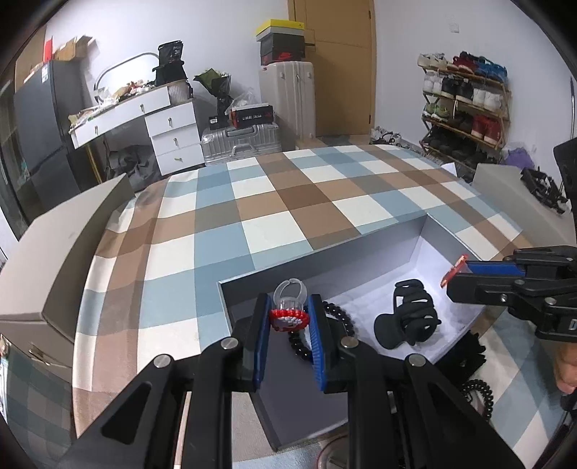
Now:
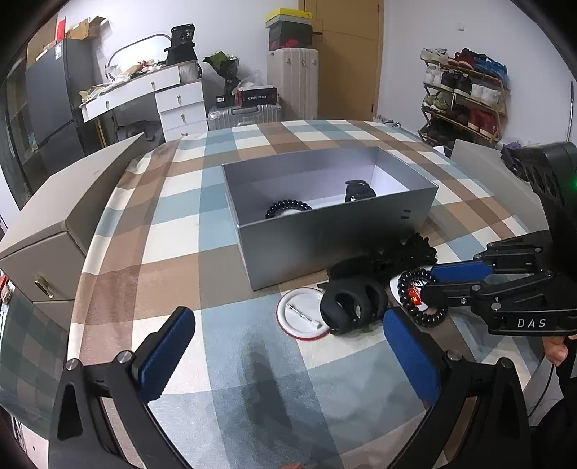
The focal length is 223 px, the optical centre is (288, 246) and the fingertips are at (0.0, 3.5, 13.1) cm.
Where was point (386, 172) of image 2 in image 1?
[432, 245]
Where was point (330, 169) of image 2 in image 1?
[368, 256]
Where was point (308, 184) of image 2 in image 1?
[338, 271]
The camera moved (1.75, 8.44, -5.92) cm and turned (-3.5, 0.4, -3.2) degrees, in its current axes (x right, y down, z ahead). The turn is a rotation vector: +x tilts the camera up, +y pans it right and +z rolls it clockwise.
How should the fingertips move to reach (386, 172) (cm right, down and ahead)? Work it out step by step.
Match in image 1: (432, 245)
Lens distortion: too large to triangulate
Depth ≈ 22.9 cm
Right of the camera ≈ 11.3 cm
Down from the camera ≈ -8.5 cm
Offset = (right, down, depth) - fingertips = (11.3, -8.5, 22.9) - (0.0, 3.5, 13.1) = (11.3, -12.0, 9.8) cm
Between the fingers? no
